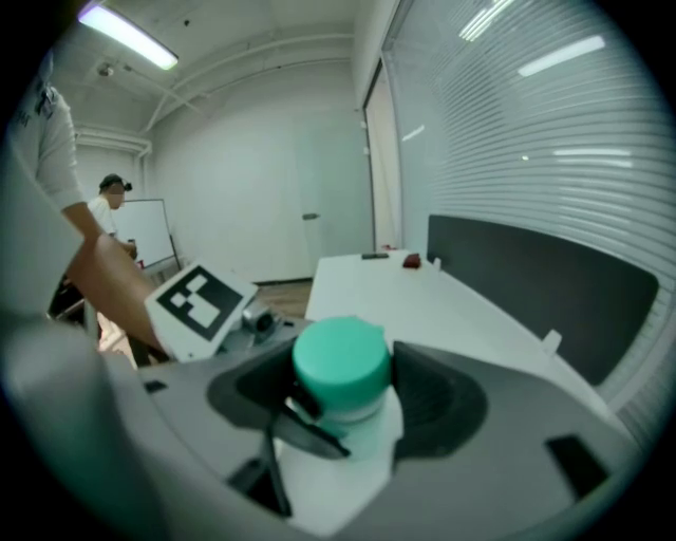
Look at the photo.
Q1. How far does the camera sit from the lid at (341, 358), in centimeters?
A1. Roughly 7.9 centimeters.

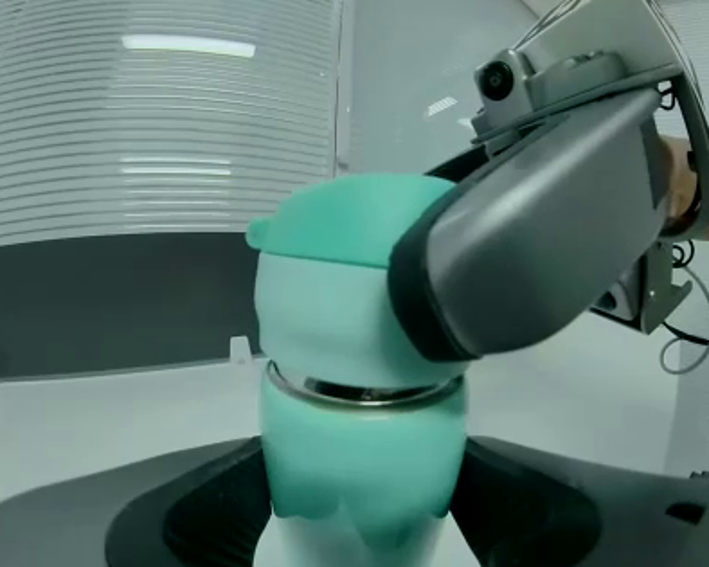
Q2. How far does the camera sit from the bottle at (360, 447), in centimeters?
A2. Roughly 5.1 centimeters.

